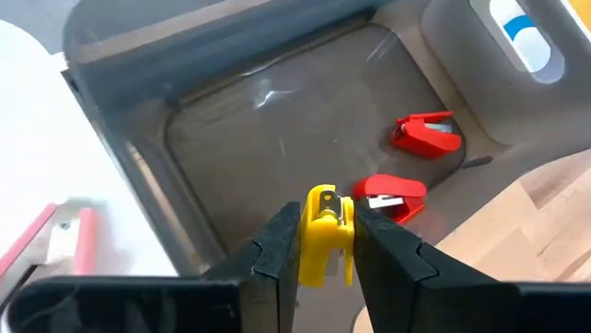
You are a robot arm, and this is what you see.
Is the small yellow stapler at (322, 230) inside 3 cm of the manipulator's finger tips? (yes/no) Yes
